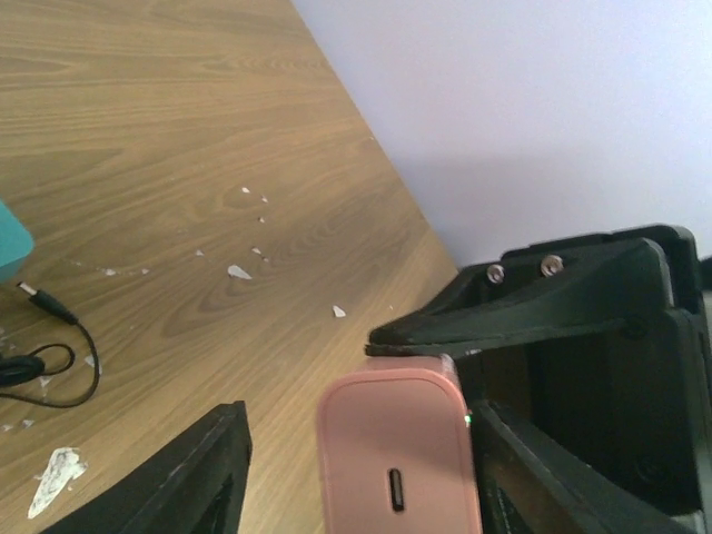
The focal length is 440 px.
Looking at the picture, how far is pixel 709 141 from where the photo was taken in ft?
1.859

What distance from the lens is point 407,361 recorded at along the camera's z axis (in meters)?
0.089

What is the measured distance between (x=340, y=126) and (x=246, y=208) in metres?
0.278

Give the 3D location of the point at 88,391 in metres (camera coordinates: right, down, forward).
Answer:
(-0.149, 0.067, 0.242)

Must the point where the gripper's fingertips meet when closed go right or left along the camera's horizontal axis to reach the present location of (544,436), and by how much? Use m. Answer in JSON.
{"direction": "right", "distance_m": 0.031}

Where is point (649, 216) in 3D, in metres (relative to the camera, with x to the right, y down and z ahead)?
(0.430, -0.081, 0.631)

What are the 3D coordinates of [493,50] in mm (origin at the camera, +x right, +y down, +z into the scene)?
(200, -318, 623)

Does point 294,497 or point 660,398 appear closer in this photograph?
point 660,398

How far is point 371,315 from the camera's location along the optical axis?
0.485 metres

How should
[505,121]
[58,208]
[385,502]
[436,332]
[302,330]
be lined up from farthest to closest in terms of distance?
[505,121] > [302,330] > [58,208] > [436,332] > [385,502]

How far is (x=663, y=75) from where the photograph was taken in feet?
1.827

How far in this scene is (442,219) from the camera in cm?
75.1

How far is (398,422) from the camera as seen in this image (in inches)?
3.04

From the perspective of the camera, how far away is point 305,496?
0.323 metres

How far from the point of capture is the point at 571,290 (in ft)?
0.356

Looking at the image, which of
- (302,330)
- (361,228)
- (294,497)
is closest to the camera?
(294,497)

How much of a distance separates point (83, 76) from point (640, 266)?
380mm

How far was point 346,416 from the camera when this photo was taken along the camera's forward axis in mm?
79

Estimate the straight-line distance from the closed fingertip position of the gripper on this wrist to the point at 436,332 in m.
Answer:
0.028

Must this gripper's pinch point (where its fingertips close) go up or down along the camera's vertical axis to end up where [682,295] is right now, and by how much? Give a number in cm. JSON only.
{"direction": "up", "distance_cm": 2.7}

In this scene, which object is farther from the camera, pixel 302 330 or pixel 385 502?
pixel 302 330

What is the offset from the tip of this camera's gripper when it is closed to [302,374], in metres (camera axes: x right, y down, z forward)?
(-0.045, 0.053, 0.276)

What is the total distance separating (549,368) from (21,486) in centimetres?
24.1

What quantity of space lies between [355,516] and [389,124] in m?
0.708

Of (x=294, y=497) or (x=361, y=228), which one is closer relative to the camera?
(x=294, y=497)

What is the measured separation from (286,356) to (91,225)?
17.4 centimetres

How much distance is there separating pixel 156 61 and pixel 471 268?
371 millimetres
